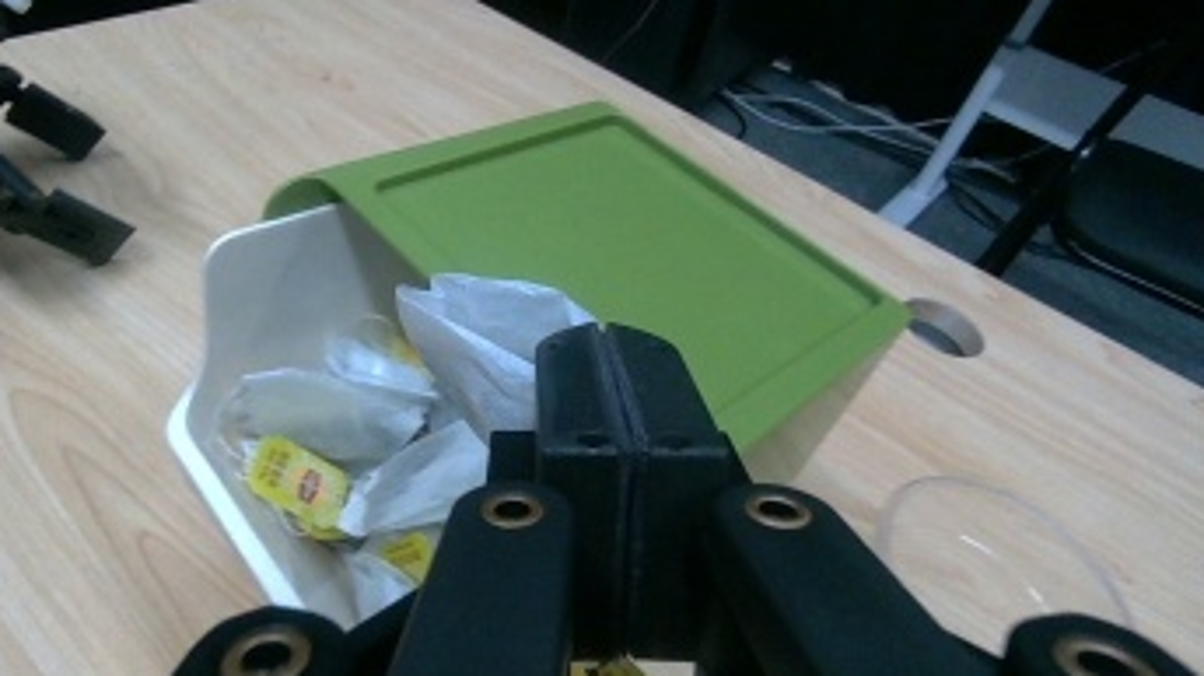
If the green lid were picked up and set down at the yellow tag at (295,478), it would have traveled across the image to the left.
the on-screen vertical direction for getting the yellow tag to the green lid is up
